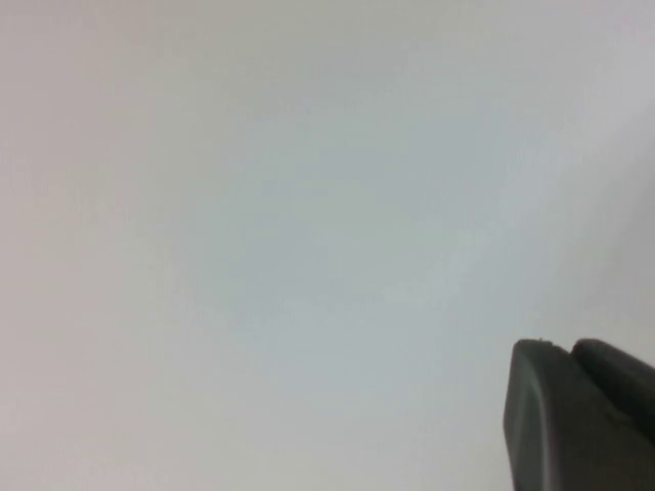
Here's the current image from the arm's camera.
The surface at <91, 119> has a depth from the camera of 0.619 metres.
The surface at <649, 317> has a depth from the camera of 0.716 metres.
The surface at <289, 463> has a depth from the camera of 0.705 metres.
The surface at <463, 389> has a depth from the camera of 0.711 metres.
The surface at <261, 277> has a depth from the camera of 0.665 metres.
